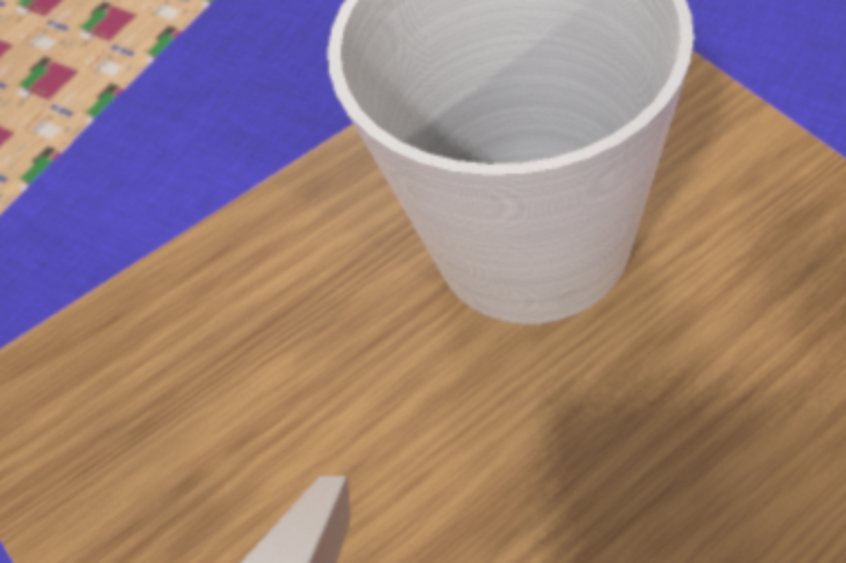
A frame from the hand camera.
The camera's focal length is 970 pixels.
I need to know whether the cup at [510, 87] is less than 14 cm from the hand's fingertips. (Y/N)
N.
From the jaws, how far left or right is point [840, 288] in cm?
I'd say 8.2 cm right.
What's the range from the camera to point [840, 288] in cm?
It's about 30.0 cm away.
